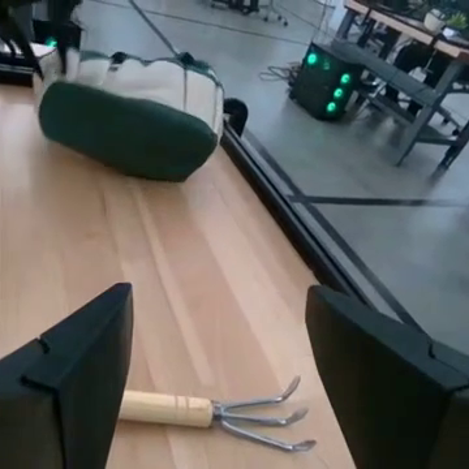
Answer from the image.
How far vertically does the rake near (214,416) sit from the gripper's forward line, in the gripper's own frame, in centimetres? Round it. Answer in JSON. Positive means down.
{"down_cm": 15}
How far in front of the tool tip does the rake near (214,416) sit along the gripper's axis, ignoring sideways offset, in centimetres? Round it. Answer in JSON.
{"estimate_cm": 12}
